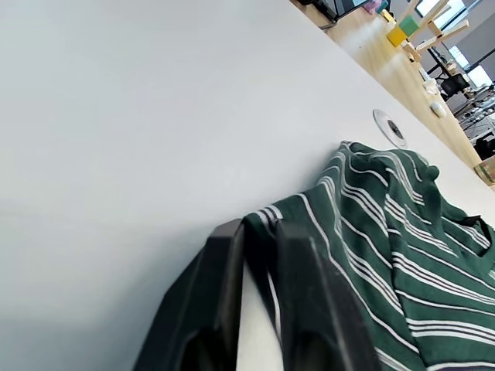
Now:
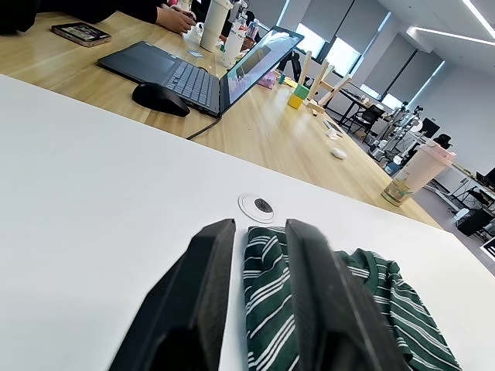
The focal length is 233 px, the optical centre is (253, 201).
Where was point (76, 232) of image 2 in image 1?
[239, 81]
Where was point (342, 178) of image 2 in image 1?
[442, 137]
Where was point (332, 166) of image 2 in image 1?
[433, 120]
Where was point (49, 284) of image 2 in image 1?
[226, 123]
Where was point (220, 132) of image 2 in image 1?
[336, 38]
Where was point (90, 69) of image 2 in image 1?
out of view
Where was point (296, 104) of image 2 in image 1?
[397, 40]
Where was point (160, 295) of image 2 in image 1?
on the gripper
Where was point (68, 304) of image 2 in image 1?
[247, 152]
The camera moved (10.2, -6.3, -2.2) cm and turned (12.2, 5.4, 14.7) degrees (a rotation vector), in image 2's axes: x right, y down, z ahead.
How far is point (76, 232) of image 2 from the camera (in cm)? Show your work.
Match in image 1: (239, 81)
Lens distortion: small
Corrected for the turn = (239, 81) rotated by (-12.2, -5.4, -14.7) degrees = (197, 146)
Shift in x = 197 - 76 = 121 px
Pixels from centre = 197 - 253 = -56 px
Depth = (focal length * move right - pixels from centre * move ahead) / shift = (233 * 10.2 - (-56) * (-2.2)) / 121 = (2376.6 - 123.2) / 121 = 2253.4 / 121 = 18.6 cm
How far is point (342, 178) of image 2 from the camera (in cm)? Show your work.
Match in image 1: (442, 137)
Lens distortion: small
Corrected for the turn = (442, 137) rotated by (-12.2, -5.4, -14.7) degrees = (386, 152)
Shift in x = 386 - 342 = 44 px
Pixels from centre = 386 - 253 = 133 px
Depth = (focal length * move right - pixels from centre * move ahead) / shift = (233 * 10.2 - 133 * (-2.2)) / 44 = (2376.6 - (-292.6)) / 44 = 2669.2 / 44 = 60.7 cm
